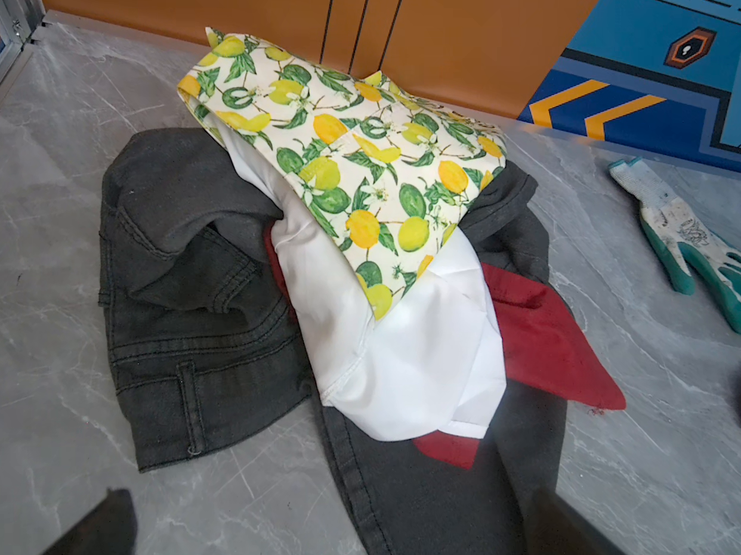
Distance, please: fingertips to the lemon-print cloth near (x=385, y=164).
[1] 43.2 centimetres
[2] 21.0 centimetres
[2] 21.0 centimetres
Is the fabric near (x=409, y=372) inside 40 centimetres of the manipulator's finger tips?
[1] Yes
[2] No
[1] Yes
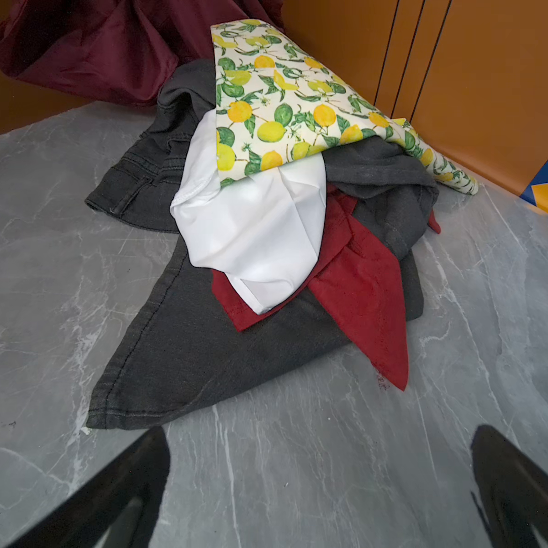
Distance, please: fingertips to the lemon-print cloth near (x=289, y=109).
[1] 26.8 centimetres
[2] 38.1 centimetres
[1] 26.8 centimetres
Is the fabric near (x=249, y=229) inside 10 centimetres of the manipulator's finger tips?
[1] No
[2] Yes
[1] No
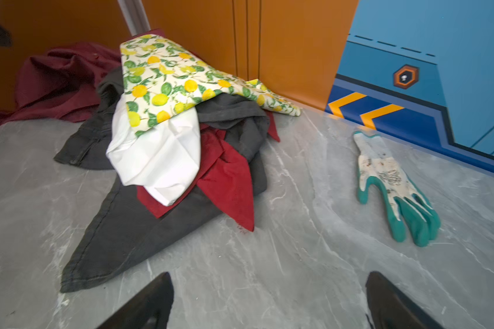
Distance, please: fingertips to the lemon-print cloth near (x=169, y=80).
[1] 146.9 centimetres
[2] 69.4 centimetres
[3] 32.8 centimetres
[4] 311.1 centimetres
[3] 32.8 centimetres
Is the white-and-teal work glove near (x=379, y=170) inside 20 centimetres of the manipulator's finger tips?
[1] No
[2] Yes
[1] No
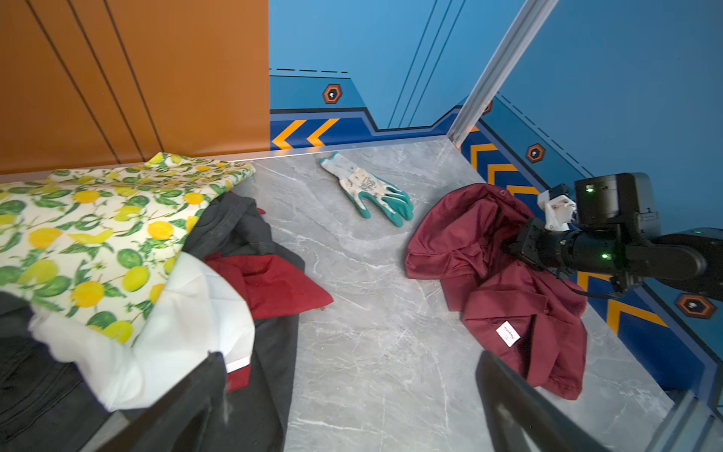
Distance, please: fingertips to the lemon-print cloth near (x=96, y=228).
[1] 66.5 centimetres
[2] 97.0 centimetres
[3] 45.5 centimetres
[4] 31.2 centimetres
[4] 31.2 centimetres
